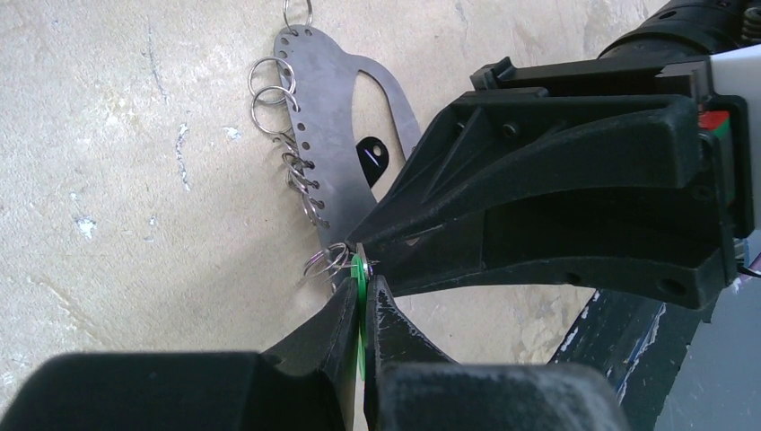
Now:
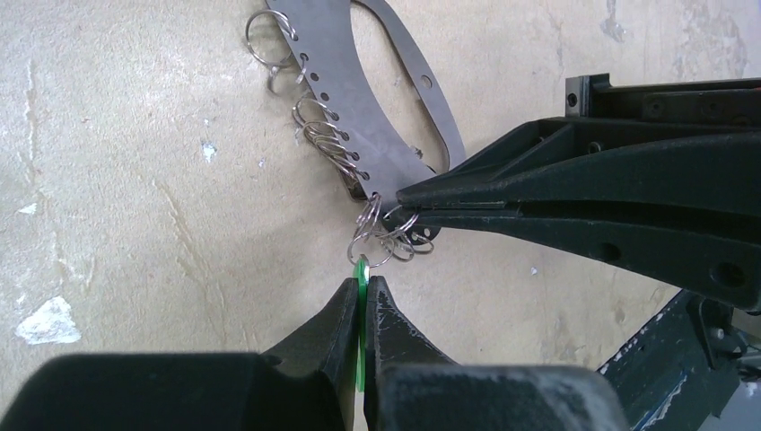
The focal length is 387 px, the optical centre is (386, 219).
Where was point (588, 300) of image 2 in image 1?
hidden
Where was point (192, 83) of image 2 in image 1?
[44, 159]
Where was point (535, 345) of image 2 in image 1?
[507, 312]
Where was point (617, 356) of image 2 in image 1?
[595, 295]
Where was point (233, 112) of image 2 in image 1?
[104, 176]
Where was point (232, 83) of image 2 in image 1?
[93, 144]
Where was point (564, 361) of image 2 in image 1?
[541, 318]
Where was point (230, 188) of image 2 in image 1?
[124, 256]
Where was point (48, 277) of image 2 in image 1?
out of view
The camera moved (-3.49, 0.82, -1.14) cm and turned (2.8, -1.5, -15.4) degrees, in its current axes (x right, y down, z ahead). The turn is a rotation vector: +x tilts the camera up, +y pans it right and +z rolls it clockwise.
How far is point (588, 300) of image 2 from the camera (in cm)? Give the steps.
Match in image 1: hidden, so can't triangulate
Depth by eye: about 28.8 cm
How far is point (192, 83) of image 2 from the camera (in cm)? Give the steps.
Match in image 1: (44, 159)
Lens distortion: small
Corrected for the turn = (44, 159) rotated by (-2.8, 1.5, 15.4) degrees = (90, 95)
Parallax in x = 90 - 192 = -102 px
Pixels from centre = 90 - 386 = -296 px
Depth = (focal length * move right - pixels from centre * move ahead) / parallax = (387 * (-3.49) - (-296) * (-1.14)) / (-102) = (-1350.63 - 337.44) / (-102) = -1688.07 / (-102) = 16.5 cm
